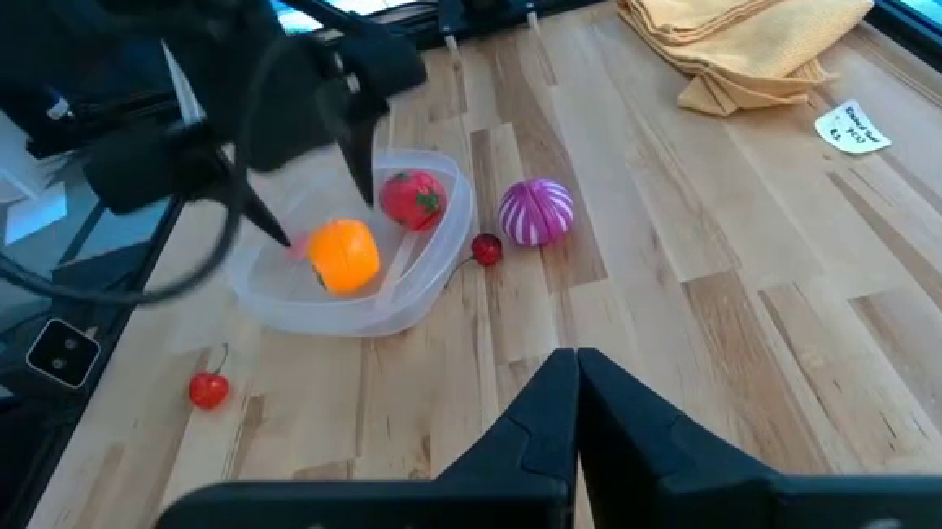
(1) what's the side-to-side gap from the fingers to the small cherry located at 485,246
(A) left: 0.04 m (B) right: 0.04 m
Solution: (A) left: 0.04 m
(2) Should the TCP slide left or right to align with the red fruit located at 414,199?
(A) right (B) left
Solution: (B) left
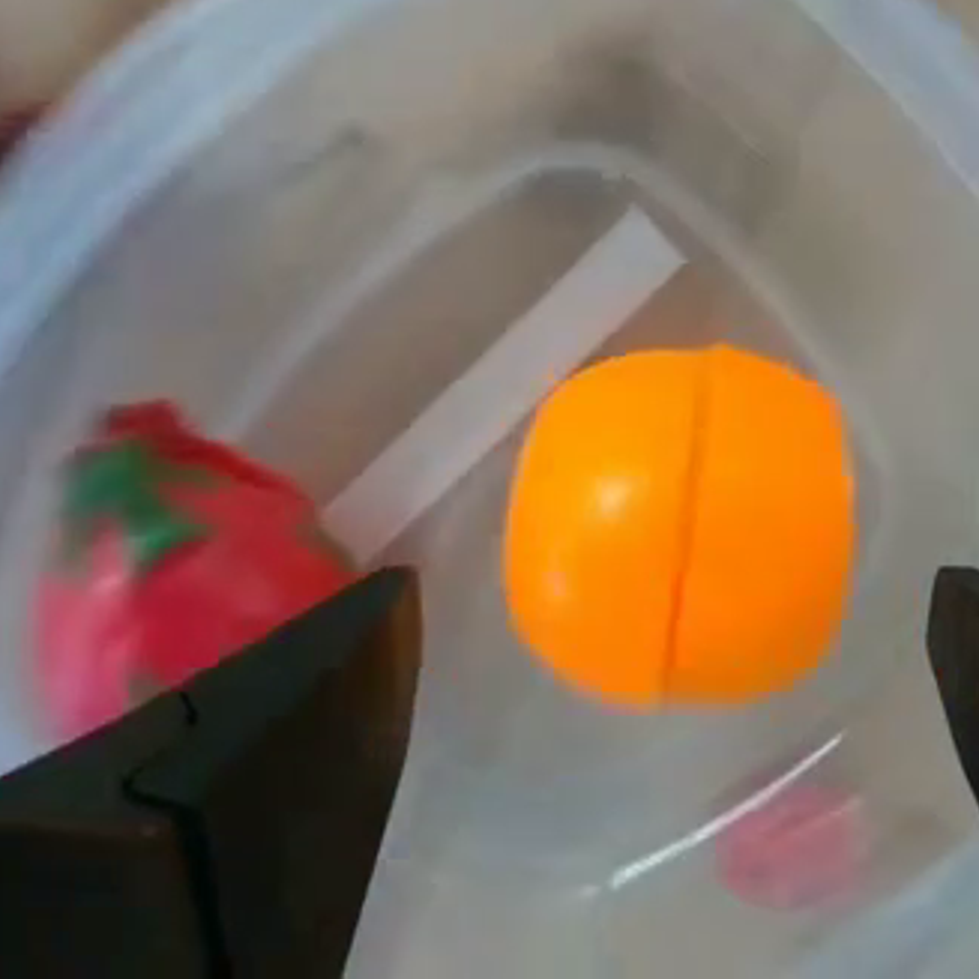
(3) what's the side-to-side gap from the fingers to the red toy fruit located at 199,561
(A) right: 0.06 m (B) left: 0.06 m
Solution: (B) left: 0.06 m
